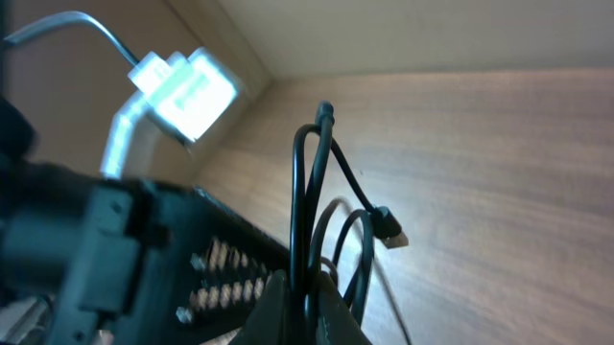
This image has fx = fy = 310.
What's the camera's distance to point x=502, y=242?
about 36.6 cm
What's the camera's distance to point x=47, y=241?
about 12.1 cm
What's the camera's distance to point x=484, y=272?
about 35.7 cm
